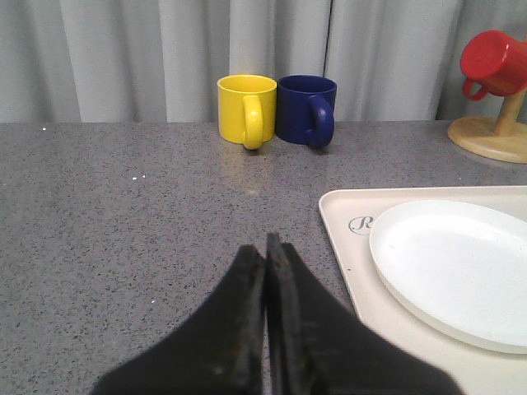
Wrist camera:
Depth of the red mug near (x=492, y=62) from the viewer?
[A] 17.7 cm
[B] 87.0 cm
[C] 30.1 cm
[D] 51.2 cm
[D] 51.2 cm

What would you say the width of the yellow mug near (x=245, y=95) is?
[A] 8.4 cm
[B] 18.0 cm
[A] 8.4 cm

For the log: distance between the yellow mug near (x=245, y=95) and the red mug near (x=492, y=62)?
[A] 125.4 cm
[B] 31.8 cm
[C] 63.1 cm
[B] 31.8 cm

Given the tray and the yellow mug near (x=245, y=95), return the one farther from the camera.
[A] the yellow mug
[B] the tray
[A] the yellow mug

